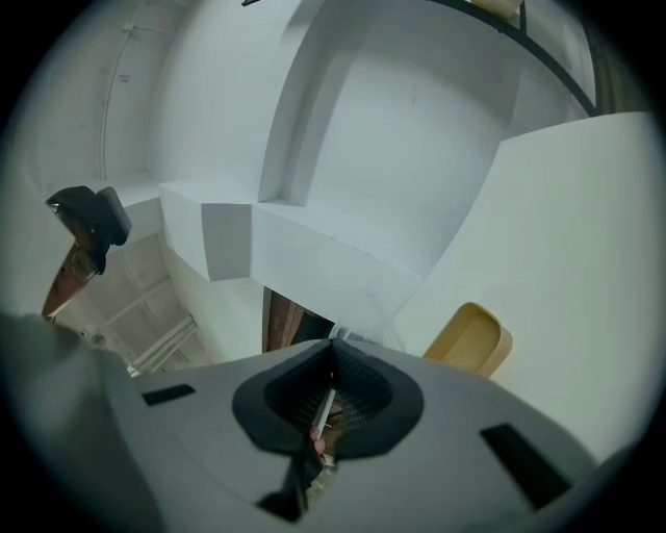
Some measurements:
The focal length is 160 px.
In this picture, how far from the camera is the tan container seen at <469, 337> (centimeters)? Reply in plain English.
Along the camera's viewing axis, the tan container seen at <469, 337> is 20.8 centimeters out.

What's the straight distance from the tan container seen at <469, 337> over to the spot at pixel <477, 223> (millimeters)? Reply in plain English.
distance from the tan container seen at <469, 337> to the spot at pixel <477, 223> is roughly 284 millimeters

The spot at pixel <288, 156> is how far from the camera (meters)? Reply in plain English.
The range from the camera to the spot at pixel <288, 156> is 0.610 meters.

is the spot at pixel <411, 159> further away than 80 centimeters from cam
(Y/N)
N.

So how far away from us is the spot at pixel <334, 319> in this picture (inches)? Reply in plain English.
Measured from the camera, the spot at pixel <334, 319> is 27.8 inches away.

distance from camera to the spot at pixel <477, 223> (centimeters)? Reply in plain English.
The range from the camera to the spot at pixel <477, 223> is 31.0 centimeters.

